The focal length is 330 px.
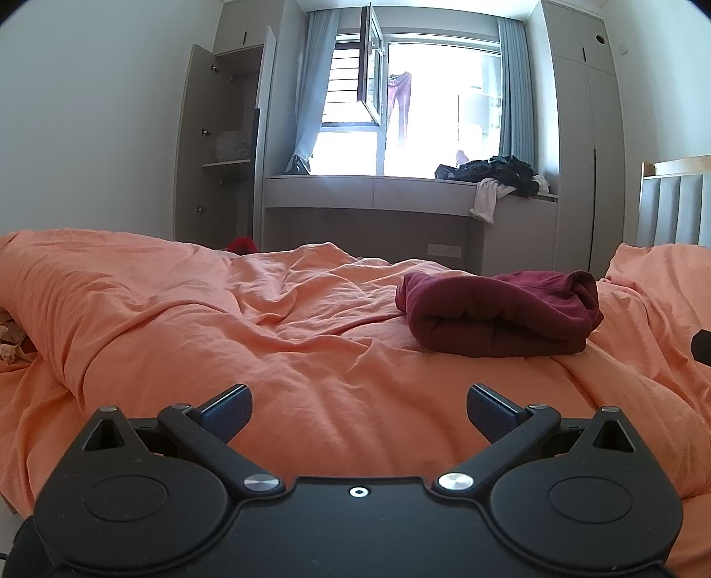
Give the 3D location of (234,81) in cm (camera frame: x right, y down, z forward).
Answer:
(-99.3, -177.5, 201.9)

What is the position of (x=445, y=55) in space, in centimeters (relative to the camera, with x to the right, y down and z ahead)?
(72.2, -219.4, 221.5)

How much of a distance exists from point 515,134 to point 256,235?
6.328 feet

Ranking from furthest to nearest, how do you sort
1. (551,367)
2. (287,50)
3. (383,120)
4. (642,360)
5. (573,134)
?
(383,120)
(287,50)
(573,134)
(642,360)
(551,367)

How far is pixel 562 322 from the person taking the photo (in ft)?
0.88

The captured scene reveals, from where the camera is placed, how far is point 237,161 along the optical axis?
1.94 metres

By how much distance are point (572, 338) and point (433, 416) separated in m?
0.17

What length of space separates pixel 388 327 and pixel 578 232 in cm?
191.9

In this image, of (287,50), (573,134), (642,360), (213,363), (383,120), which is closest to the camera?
(213,363)

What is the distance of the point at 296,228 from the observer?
243.6 cm

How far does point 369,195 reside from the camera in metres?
1.88

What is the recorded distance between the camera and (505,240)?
5.925ft

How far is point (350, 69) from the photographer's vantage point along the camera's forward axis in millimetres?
2224

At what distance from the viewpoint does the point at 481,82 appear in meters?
2.25

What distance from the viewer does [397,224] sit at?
234.9 cm

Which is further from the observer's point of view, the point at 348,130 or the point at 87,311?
the point at 348,130

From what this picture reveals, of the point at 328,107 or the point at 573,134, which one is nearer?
the point at 573,134

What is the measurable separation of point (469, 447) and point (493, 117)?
2.90 metres

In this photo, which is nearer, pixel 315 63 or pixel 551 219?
pixel 551 219

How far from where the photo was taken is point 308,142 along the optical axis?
2123 mm

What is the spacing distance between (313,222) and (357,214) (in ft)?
1.08

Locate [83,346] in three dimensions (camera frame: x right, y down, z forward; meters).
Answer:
(-0.293, 0.039, 0.260)

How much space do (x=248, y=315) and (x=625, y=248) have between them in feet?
3.81
